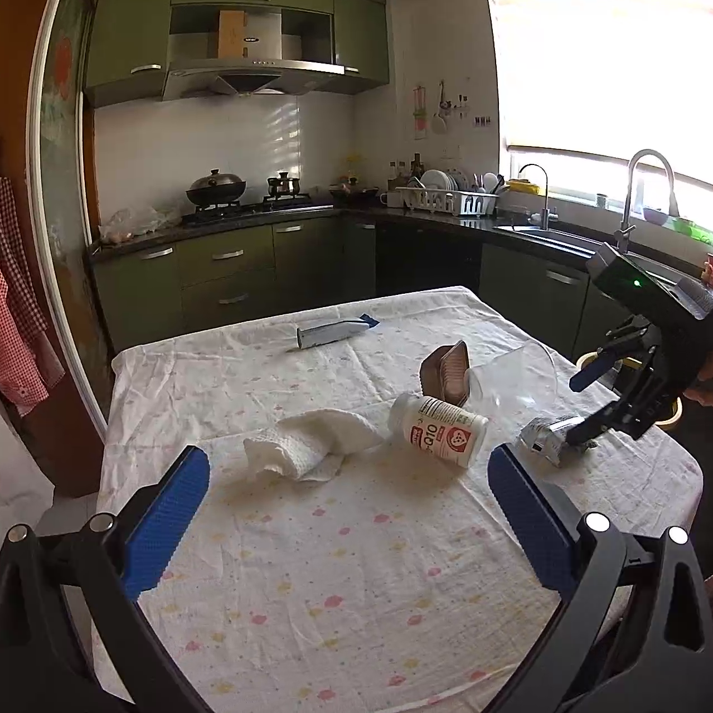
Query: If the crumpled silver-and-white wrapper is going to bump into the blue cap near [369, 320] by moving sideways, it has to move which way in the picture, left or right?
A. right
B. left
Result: B.
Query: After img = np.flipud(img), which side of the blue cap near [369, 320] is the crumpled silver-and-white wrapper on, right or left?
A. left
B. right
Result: B.
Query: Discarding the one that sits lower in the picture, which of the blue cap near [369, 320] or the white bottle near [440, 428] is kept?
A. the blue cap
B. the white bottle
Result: A.
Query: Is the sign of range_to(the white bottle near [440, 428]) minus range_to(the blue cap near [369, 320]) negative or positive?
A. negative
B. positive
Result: A.
